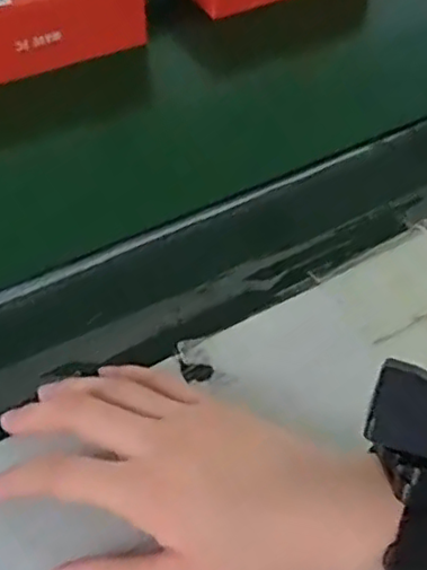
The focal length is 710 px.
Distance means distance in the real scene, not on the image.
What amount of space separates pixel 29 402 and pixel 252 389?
4.51 inches

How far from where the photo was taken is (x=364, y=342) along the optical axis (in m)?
0.40

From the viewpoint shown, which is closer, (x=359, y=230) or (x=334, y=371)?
(x=334, y=371)

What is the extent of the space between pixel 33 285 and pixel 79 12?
0.24m

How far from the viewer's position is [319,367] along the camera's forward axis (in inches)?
15.33

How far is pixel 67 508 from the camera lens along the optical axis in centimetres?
31.6

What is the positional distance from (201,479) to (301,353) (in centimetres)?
11.8

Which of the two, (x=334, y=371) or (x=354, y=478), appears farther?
(x=334, y=371)

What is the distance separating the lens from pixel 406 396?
10.88 inches

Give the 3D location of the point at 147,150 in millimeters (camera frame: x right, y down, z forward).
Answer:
(-62, -125, 669)

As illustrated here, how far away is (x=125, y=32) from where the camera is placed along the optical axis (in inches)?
22.54

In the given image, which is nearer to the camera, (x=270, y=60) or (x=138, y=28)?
(x=138, y=28)

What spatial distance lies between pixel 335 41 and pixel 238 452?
54.3 cm

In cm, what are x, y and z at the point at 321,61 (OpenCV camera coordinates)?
(11.1, -22.9, 72.7)

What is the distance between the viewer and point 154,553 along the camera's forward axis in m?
0.31

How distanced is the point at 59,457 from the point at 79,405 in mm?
25

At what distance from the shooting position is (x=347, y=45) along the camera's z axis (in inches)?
29.11

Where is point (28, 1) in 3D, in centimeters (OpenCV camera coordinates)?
(-13.5, -20.7, 52.7)

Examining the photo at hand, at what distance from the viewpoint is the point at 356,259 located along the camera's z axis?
1.417 ft

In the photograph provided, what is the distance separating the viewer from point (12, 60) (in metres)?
0.54

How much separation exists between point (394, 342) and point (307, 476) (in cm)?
12.6

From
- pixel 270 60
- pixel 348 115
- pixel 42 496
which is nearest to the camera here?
pixel 42 496

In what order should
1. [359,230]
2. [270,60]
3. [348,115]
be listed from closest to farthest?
[359,230] → [270,60] → [348,115]
